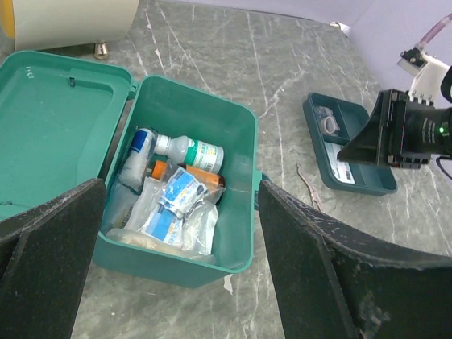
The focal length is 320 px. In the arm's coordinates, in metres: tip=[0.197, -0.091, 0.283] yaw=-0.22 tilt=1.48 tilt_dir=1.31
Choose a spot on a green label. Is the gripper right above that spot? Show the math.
Green label: at (190, 151)
Where the gripper would land: (112, 289)
Offset right in the image ≈ 0.076 m
Offset up in the image ≈ 0.179 m
Image right, in the arm's axes = (cos(yaw), sin(yaw)) = (cos(-0.22), sin(-0.22)) = (0.976, -0.218)
Image up, in the arm's axes = (-sin(yaw), cos(yaw)) = (0.218, 0.976)
Move = offset right × image right + offset up × image up = 0.076 × (0.976, -0.218) + 0.179 × (0.218, 0.976) = (0.113, 0.158) m
Target = tip + move = (0.197, -0.091) + (0.113, 0.158) = (0.310, 0.067) m
Distance to move = √(0.113² + 0.158²) = 0.194 m
Lined up (within 0.02 m)? 0.194 ≥ 0.02, so no
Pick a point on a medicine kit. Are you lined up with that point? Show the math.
Medicine kit: at (171, 262)
Where the gripper would land: (112, 289)
Offset right in the image ≈ 0.038 m
Offset up in the image ≈ 0.009 m
Image right, in the arm's axes = (cos(yaw), sin(yaw)) = (cos(-0.22), sin(-0.22)) = (0.976, -0.218)
Image up, in the arm's axes = (-sin(yaw), cos(yaw)) = (0.218, 0.976)
Move = offset right × image right + offset up × image up = 0.038 × (0.976, -0.218) + 0.009 × (0.218, 0.976) = (0.039, 0.000) m
Target = tip + move = (0.197, -0.091) + (0.039, 0.000) = (0.236, -0.091) m
Distance to move = √(0.039² + 0.000²) = 0.039 m
Lined up (within 0.02 m)? 0.039 ≥ 0.02, so no
